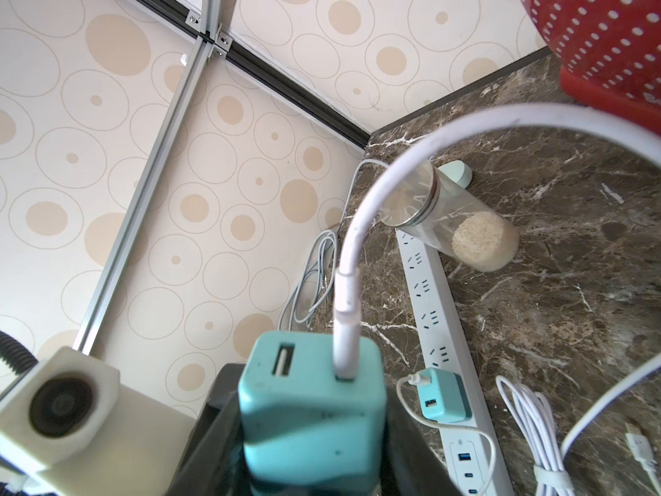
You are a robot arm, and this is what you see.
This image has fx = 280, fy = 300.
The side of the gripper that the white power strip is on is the right.
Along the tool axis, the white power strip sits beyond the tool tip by 18.5 centimeters.
